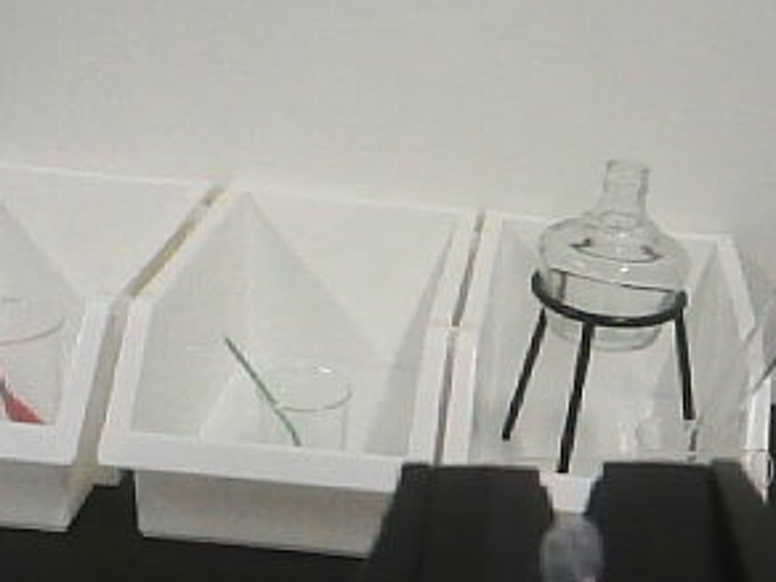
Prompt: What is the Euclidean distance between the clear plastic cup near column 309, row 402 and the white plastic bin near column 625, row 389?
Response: around 16.1 centimetres

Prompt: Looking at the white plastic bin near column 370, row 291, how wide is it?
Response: around 14.9 centimetres

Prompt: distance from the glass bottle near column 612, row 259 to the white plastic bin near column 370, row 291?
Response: around 21.5 centimetres

